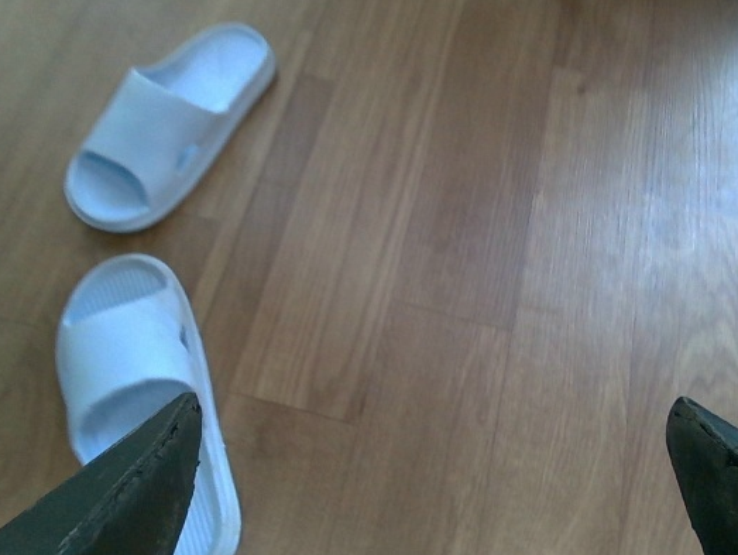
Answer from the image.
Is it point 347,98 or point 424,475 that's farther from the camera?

Point 347,98.

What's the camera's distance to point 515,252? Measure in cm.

51.4 cm.

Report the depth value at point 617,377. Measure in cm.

47.5 cm.

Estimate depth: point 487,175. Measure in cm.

54.4 cm.

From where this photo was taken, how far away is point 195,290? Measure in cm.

48.0 cm.

